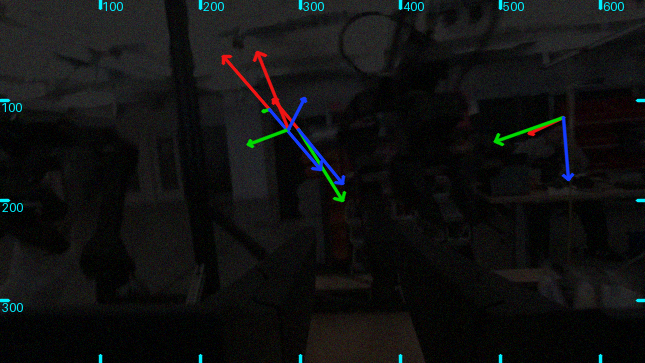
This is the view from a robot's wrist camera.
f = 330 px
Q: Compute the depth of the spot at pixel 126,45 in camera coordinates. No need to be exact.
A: 3.8 metres
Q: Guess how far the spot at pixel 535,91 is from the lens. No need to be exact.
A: 4.5 metres
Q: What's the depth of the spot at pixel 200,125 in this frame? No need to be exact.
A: 0.6 metres
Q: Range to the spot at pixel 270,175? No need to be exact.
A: 4.8 metres
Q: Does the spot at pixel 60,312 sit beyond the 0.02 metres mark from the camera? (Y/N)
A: Y
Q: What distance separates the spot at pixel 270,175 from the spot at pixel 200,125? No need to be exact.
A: 4.1 metres
